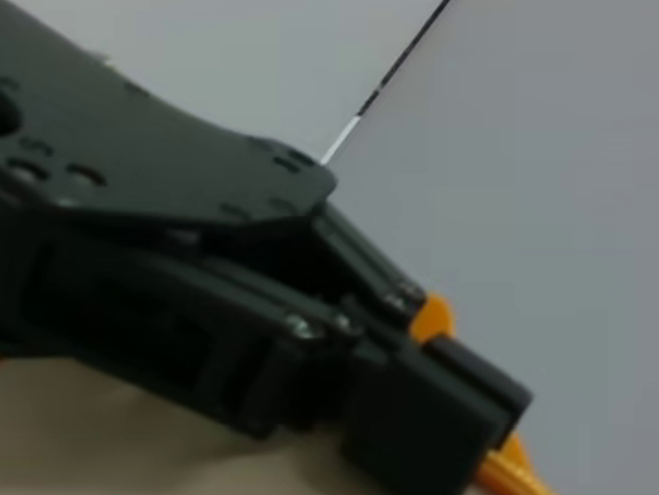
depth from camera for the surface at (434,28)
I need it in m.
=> I'd say 0.718 m.
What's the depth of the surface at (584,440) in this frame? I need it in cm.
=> Its depth is about 53.1 cm.
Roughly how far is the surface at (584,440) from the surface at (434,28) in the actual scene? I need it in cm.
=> About 30.1 cm apart.
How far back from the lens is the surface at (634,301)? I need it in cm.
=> About 54.9 cm from the camera.
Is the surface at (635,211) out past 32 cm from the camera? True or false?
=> true
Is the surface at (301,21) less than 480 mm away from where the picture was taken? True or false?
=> false
